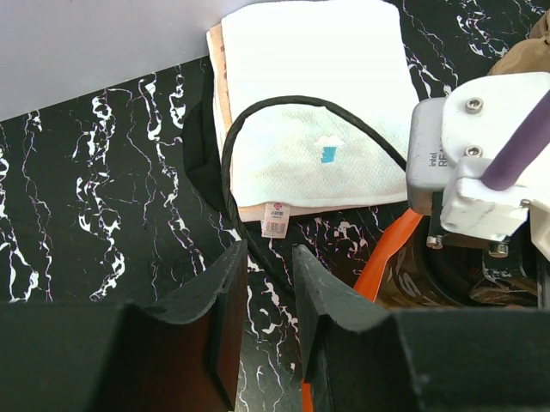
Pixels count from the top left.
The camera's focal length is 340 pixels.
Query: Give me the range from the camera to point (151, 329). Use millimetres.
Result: Approx. 41 mm
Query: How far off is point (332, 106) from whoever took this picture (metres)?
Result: Approx. 0.417 m
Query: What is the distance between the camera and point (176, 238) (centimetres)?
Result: Approx. 42.3 cm
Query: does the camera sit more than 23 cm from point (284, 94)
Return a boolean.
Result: True
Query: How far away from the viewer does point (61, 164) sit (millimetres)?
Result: Approx. 455 mm
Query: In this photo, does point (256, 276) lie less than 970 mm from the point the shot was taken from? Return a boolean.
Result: True
